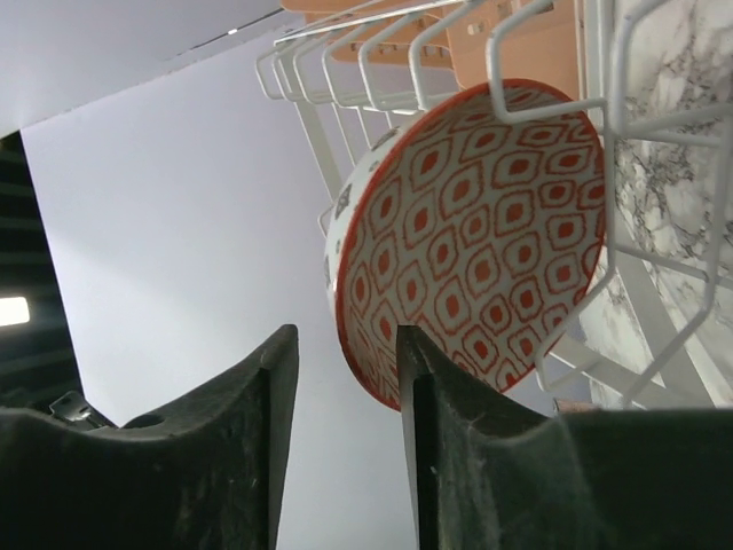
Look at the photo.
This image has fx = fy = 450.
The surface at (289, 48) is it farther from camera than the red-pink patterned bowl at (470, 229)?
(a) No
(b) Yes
b
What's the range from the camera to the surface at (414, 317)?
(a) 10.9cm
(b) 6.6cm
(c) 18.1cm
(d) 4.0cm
c
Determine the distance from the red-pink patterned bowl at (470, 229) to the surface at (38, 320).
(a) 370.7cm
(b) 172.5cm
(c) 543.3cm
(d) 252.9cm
d
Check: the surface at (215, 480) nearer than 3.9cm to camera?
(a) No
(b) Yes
a
